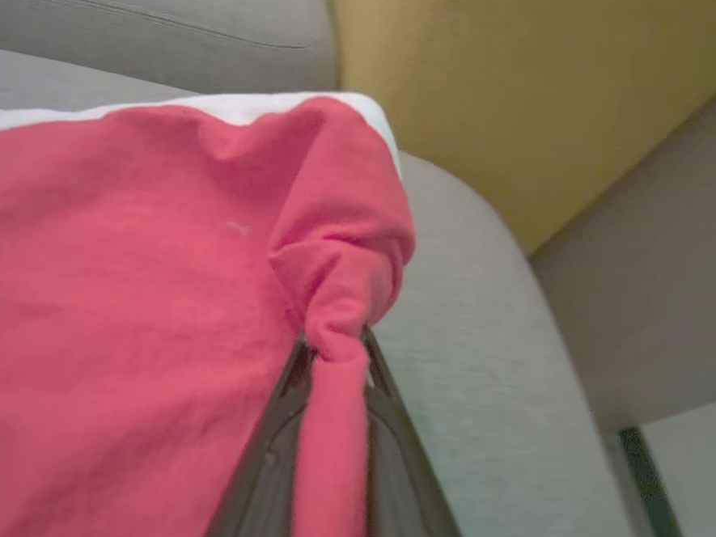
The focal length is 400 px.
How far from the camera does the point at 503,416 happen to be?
20.0 centimetres

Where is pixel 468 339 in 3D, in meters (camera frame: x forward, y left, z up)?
(0.222, -0.060, -0.039)

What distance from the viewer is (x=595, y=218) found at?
1.648ft

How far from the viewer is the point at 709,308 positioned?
39.0 cm

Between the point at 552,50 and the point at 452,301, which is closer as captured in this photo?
the point at 452,301

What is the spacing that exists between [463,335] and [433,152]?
0.762 ft

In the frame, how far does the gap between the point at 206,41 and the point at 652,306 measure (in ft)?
1.701

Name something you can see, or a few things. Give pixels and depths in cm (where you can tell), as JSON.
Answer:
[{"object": "red garment", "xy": [56, 306]}, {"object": "yellow backrest", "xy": [540, 81], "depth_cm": 35.2}]

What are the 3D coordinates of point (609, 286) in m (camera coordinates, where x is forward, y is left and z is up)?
(0.477, -0.290, -0.022)

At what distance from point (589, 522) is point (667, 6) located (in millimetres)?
358

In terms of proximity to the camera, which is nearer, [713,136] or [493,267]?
[493,267]

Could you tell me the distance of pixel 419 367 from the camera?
0.193 meters

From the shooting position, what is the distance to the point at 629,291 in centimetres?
45.7

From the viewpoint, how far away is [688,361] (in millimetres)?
434

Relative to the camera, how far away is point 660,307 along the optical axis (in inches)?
16.78

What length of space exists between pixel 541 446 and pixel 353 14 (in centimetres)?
46.9

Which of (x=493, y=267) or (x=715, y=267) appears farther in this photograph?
(x=715, y=267)

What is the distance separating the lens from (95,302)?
0.138 meters
